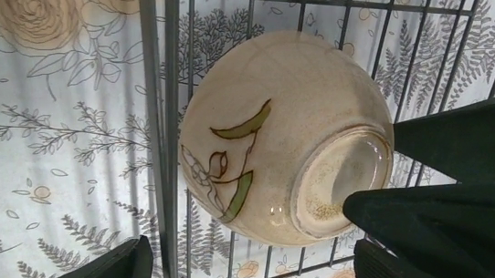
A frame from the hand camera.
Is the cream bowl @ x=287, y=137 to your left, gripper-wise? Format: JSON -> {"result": false}
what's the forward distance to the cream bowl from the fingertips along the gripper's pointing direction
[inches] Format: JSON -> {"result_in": 1.6}
